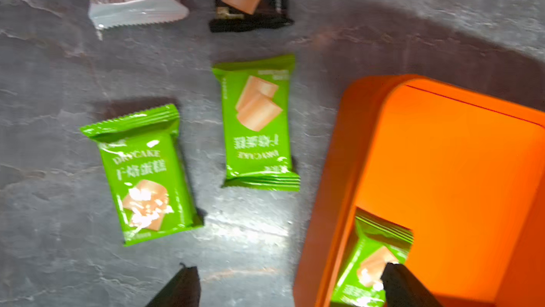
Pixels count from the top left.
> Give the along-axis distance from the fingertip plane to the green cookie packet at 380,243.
0.073 m
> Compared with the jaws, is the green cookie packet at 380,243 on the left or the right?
right
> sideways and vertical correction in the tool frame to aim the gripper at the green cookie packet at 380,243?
0.065 m right, 0.066 m down
